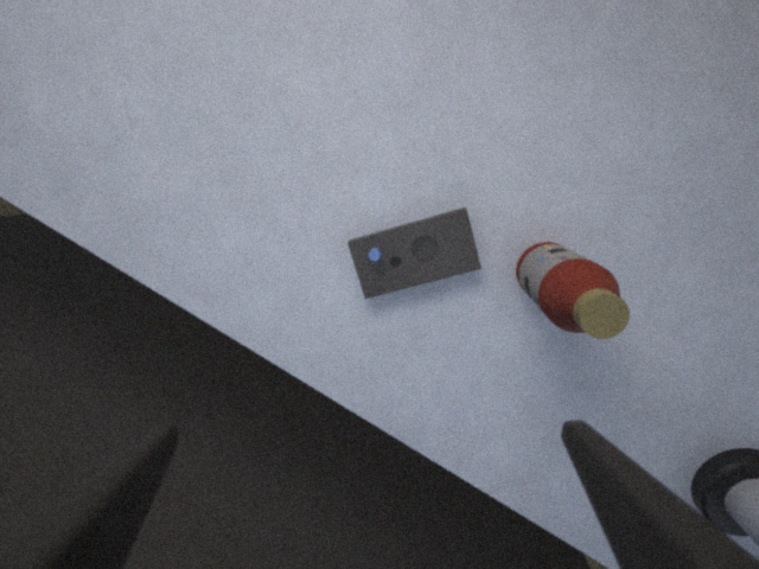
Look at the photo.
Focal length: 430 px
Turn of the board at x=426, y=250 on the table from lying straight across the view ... 16 deg
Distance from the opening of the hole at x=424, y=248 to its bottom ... 0.2 inches
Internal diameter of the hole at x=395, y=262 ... 0.4 inches
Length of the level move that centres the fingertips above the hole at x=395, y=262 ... 1.1 inches
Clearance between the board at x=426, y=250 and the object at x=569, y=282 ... 1.3 inches
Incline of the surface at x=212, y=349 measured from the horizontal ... 90 deg
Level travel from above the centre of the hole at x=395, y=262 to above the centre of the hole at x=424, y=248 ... 1.2 inches
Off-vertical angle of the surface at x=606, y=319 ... 90 deg
